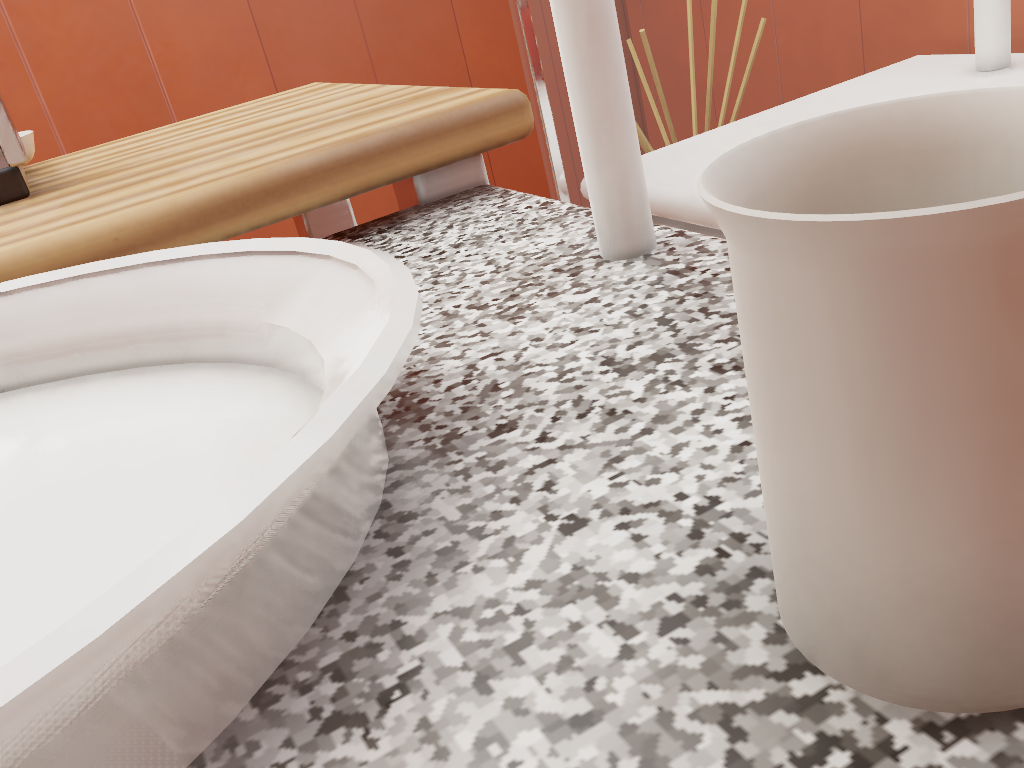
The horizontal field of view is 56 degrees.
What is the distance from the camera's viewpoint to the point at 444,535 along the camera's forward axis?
0.277m

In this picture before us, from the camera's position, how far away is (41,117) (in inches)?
91.62

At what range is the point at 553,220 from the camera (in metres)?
0.552

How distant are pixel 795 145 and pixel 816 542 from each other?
0.082 m

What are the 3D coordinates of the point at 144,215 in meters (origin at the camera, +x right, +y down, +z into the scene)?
(-0.214, -0.098, 0.556)

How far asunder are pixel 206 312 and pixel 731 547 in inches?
10.62

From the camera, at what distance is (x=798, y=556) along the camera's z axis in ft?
0.619

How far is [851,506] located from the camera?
170 mm

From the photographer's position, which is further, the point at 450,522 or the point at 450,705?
the point at 450,522

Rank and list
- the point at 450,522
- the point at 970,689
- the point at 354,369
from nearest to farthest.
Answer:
the point at 970,689 → the point at 354,369 → the point at 450,522

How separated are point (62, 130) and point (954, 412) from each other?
257.7 centimetres

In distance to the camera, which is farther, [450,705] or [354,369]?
[354,369]

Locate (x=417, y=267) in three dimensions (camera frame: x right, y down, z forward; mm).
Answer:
(-52, -65, 529)

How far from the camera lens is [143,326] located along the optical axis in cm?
43.5

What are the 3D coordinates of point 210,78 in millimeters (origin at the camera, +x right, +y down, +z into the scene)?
(-782, -793, 2475)

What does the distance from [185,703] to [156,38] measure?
2510 millimetres

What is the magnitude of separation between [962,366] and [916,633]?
5.5 cm

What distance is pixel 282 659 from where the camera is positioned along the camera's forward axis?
24.2 centimetres

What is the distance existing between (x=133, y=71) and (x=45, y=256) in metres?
2.101

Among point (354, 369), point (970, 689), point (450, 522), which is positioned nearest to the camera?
point (970, 689)

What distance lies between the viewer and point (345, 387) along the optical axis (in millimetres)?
243

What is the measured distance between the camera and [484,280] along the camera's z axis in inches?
18.94

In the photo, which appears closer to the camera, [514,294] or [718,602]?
[718,602]
